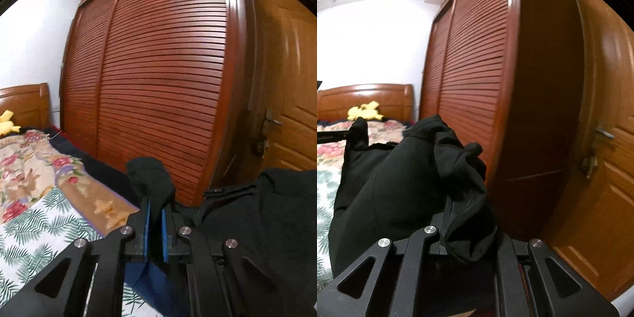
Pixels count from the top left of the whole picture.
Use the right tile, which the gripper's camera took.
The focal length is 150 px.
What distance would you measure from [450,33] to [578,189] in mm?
1340

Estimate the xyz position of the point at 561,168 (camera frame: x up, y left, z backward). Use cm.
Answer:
(-5.5, -51.3, -78.2)

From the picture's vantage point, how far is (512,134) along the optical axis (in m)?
0.48

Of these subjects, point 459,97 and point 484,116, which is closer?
point 484,116

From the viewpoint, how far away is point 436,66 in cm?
119.4

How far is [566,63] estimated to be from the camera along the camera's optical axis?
0.51 meters

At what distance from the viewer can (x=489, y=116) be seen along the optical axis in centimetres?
52.1

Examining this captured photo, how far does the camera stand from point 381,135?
1.16m

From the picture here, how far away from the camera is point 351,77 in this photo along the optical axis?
1272 millimetres

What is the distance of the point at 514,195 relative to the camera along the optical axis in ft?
2.04

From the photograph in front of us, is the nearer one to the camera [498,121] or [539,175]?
[498,121]

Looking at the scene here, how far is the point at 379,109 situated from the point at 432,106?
95.6 cm

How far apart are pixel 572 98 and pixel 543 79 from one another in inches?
11.47

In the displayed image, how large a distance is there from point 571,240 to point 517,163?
729mm

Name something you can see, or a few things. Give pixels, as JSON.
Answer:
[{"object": "garment", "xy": [395, 185]}]

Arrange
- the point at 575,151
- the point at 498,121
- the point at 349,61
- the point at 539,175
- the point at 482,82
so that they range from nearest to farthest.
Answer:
the point at 498,121 → the point at 482,82 → the point at 539,175 → the point at 575,151 → the point at 349,61

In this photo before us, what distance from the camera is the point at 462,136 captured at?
0.71 metres

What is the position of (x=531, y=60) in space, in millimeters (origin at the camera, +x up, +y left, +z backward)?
(331, -200, -407)
